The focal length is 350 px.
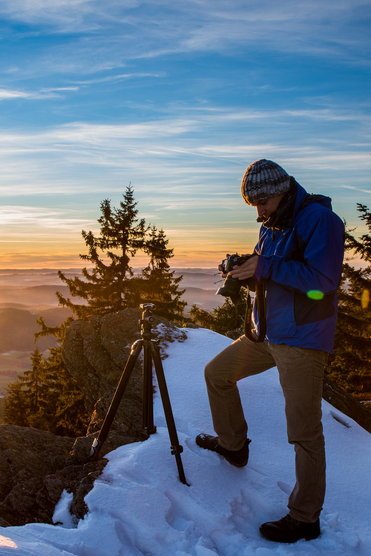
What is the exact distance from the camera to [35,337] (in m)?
25.9

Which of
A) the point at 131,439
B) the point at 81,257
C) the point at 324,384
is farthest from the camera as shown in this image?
the point at 81,257

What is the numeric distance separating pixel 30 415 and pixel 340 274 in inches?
1054

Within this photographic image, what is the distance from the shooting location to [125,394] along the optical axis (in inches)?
205

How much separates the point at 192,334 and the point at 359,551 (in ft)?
15.7

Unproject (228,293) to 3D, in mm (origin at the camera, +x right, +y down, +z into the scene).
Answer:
(367, 134, 2996)

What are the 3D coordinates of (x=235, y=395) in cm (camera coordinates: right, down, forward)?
(51, 118, 354)

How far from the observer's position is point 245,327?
3.28 meters

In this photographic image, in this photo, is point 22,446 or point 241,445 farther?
point 22,446

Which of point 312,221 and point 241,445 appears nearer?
point 312,221

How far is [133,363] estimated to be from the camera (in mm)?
3375

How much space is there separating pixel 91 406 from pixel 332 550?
193 inches

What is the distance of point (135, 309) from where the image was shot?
805 cm

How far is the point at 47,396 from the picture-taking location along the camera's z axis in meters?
23.6

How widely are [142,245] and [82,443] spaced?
80.6 feet

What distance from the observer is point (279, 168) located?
2930 mm

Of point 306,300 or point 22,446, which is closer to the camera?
point 306,300

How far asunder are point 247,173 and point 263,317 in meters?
1.24

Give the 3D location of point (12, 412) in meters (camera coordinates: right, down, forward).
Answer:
(-13.31, 10.34, 26.98)

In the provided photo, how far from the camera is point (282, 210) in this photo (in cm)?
290

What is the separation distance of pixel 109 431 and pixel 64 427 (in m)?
18.4

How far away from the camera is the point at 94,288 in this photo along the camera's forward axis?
1052 inches

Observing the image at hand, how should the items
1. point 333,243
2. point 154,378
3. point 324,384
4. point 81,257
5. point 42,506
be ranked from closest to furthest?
point 333,243, point 42,506, point 154,378, point 324,384, point 81,257
